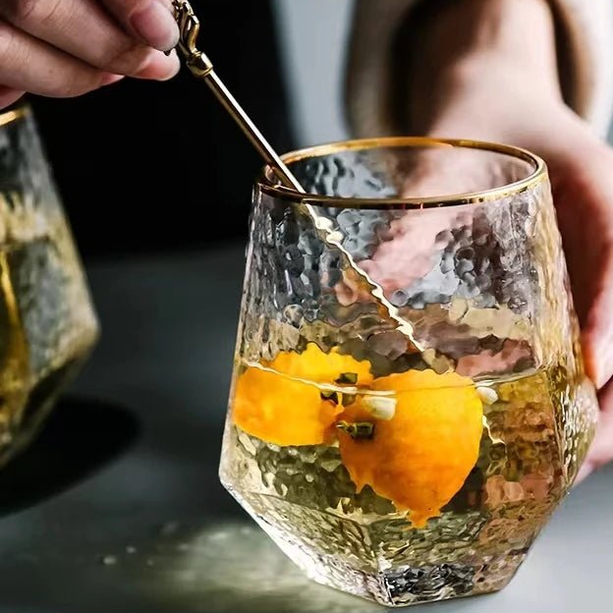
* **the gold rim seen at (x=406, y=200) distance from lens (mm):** 403
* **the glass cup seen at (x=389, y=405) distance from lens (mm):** 412
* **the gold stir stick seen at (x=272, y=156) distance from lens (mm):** 441
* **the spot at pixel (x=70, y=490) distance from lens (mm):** 511
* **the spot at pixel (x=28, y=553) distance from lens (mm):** 478
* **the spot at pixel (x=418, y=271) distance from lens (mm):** 431
